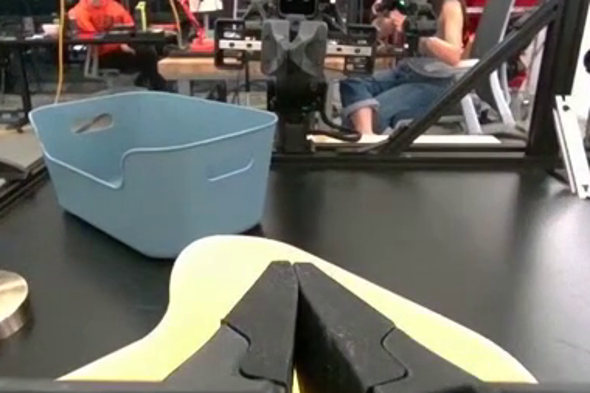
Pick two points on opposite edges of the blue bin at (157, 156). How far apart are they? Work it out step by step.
Actual size ≈ 25.9 cm
Edges: (45, 158), (265, 190)
Size in the image = √((265 - 45)² + (190 - 158)²) = 222 px
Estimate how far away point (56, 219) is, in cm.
62.7
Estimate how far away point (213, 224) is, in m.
0.528
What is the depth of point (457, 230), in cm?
57.3
